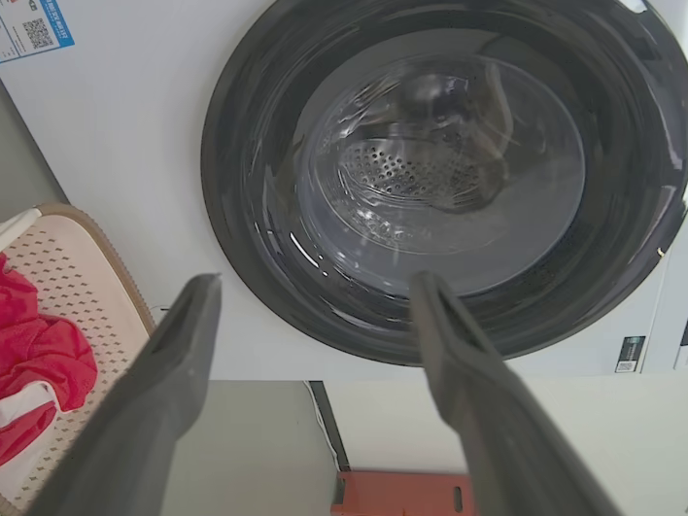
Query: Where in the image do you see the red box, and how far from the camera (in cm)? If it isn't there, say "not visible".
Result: (406, 513), 172.5 cm
